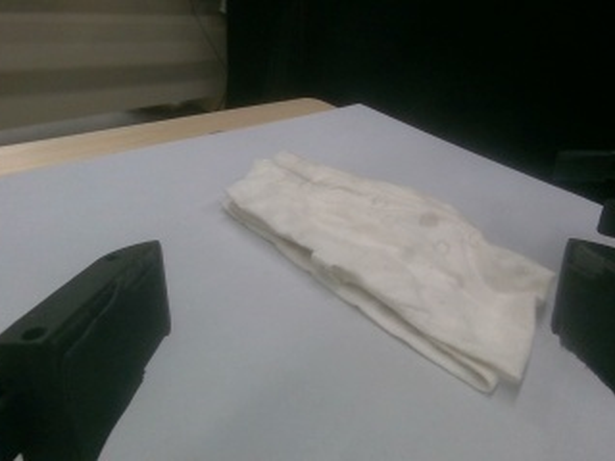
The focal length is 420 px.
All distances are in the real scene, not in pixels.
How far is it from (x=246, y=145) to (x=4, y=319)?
295 millimetres

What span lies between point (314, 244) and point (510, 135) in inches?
24.55

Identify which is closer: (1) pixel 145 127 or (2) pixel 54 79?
(1) pixel 145 127

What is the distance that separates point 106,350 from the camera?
69mm

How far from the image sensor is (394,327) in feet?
0.899

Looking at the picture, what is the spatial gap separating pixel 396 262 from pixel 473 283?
6.1 cm

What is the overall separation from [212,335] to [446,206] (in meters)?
0.229

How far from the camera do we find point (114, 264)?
3.20 inches

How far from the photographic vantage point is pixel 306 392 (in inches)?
9.02

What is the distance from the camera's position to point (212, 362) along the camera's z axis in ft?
0.776

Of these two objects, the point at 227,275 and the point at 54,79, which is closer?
the point at 227,275

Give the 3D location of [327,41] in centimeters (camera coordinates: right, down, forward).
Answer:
(5.7, -52.7, 115.9)

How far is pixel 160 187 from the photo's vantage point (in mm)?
375

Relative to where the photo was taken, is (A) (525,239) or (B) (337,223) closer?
(B) (337,223)

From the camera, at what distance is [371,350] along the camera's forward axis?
0.260 metres

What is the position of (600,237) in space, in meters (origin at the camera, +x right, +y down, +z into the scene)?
(0.304, 0.007, 0.422)

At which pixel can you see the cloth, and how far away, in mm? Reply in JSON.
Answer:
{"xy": [391, 256], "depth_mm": 313}

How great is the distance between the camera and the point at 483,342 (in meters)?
0.259
